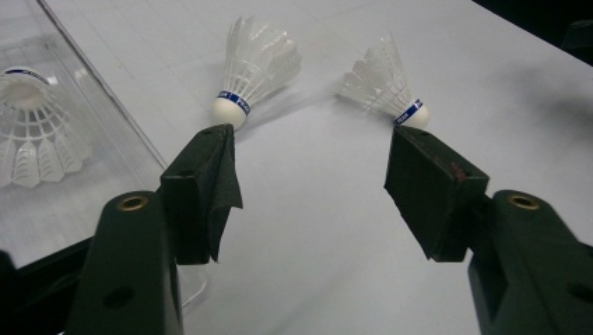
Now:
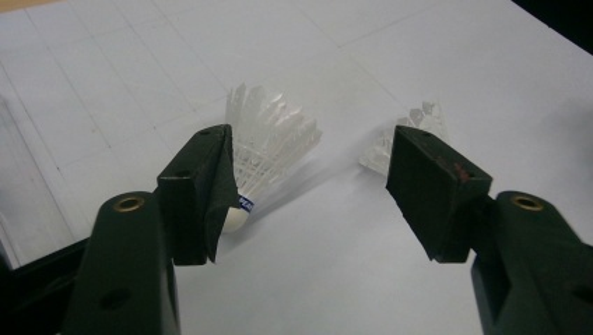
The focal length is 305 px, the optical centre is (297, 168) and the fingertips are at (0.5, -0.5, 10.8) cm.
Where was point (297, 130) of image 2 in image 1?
[282, 48]
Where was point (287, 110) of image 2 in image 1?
[274, 33]
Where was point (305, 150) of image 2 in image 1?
[289, 71]
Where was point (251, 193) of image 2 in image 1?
[248, 98]
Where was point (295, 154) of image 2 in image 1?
[281, 71]
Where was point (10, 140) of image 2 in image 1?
[57, 70]
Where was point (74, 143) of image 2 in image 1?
[105, 74]
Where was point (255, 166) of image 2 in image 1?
[250, 75]
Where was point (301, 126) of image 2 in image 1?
[285, 45]
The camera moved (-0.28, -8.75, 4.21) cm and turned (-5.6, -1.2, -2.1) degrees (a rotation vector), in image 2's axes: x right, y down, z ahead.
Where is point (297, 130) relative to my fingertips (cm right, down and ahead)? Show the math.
Match in image 1: (282, 48)
Lens distortion: small
With the camera's turn undone = (282, 48) rotated by (5.6, 1.2, 2.1) degrees = (293, 12)
Shift in y = 12 − 130 = -118 px
Pixels from centre = 12 − 168 = -156 px
Depth = (focal length × move down − pixels from centre × move ahead) / shift = (305 × (-8.75) − (-156) × 4.21) / (-118) = (-2668.75 − (-656.76)) / (-118) = -2011.99 / (-118) = 17.1 cm
Right of the camera = (x − centre x) × depth / focal length = (297 − 297) × 17.1 / 305 = 0.0 cm
Down from the camera = (y − centre y) × depth / focal length = (130 − 168) × 17.1 / 305 = -2.1 cm
Offset = (right, down, depth) − fingertips = (0.0, -2.1, 17.1) − (0.5, -0.5, 10.8) = (-0.5, -1.6, 6.3) cm
Between the fingers? no
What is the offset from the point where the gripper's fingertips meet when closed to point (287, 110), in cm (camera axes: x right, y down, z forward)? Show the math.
Match in image 1: (274, 33)
Lens distortion: small
With the camera's turn undone = (274, 33) rotated by (5.6, 1.2, 2.1) degrees = (285, -5)
Shift in y = -5 − 110 = -115 px
Pixels from centre = -5 − 168 = -173 px
Depth = (focal length × move down − pixels from centre × move ahead) / shift = (305 × (-8.75) − (-173) × 4.21) / (-115) = (-2668.75 − (-728.33)) / (-115) = -1940.42 / (-115) = 16.9 cm
Right of the camera = (x − centre x) × depth / focal length = (287 − 297) × 16.9 / 305 = -0.6 cm
Down from the camera = (y − centre y) × depth / focal length = (110 − 168) × 16.9 / 305 = -3.2 cm
Offset = (right, down, depth) − fingertips = (-0.6, -3.2, 16.9) − (0.5, -0.5, 10.8) = (-1.1, -2.7, 6.1) cm
Between the fingers? no
